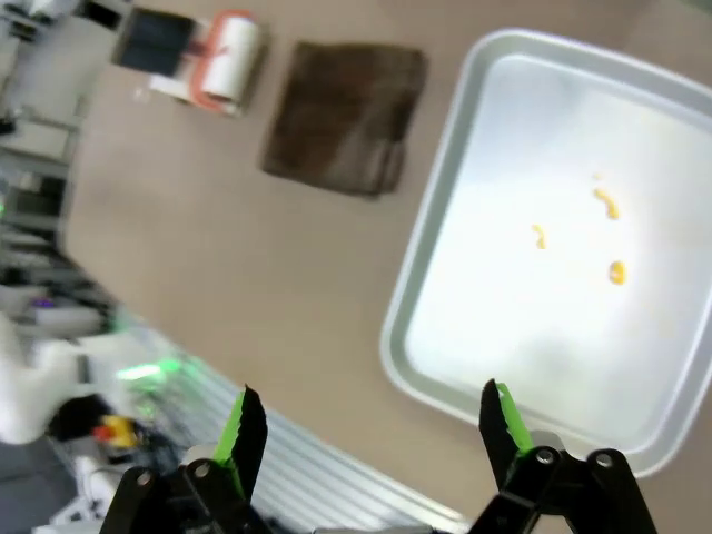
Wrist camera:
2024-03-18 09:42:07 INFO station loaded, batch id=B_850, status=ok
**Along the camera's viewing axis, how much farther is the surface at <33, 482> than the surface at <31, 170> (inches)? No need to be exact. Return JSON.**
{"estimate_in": 11}

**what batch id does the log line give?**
the batch id is B_850.

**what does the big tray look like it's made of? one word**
metal

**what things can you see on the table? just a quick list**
metal tray with yellow bits, brown cloth, white roll, dark square item

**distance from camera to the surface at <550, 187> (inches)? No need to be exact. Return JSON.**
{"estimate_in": 13}

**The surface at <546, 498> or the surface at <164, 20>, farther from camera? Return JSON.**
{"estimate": "surface at <164, 20>"}

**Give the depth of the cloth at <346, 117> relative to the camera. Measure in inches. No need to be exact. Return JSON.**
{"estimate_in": 16}

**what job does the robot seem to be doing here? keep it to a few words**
maybe cleaning bits off a tray

